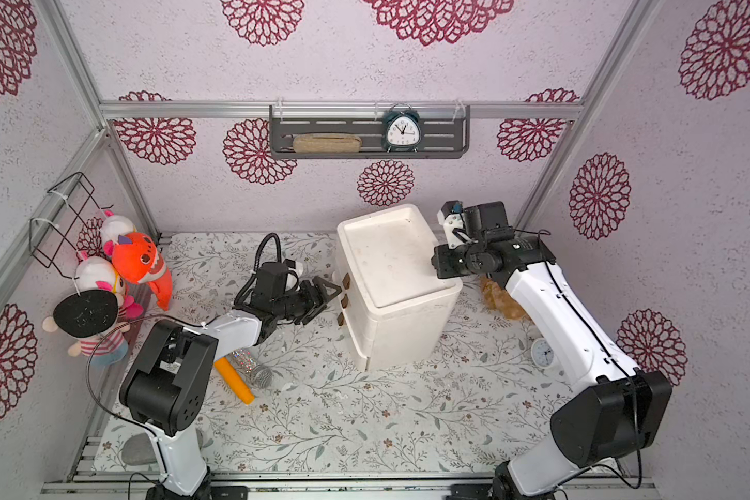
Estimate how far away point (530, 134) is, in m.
1.027
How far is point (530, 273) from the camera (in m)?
0.540
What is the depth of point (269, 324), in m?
0.737
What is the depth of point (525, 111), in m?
0.955
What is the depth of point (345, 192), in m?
1.174
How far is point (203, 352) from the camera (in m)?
0.511
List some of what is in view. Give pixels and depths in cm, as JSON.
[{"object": "orange microphone", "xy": [227, 369], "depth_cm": 92.0}, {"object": "glitter silver microphone", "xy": [256, 377], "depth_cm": 88.6}, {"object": "white three-drawer cabinet", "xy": [399, 308], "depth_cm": 76.0}, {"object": "black haired plush doll", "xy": [90, 316], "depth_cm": 77.8}, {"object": "grey oval sponge", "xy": [137, 450], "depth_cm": 79.7}, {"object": "red orange plush fish", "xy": [137, 259], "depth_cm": 90.4}]
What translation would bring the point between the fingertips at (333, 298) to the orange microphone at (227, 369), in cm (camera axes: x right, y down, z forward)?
-25.4, 17.0, -1.2
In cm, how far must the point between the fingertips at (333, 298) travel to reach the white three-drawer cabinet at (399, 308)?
21.3
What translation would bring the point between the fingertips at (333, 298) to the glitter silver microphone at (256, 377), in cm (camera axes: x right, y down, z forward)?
-17.8, 17.9, -4.6
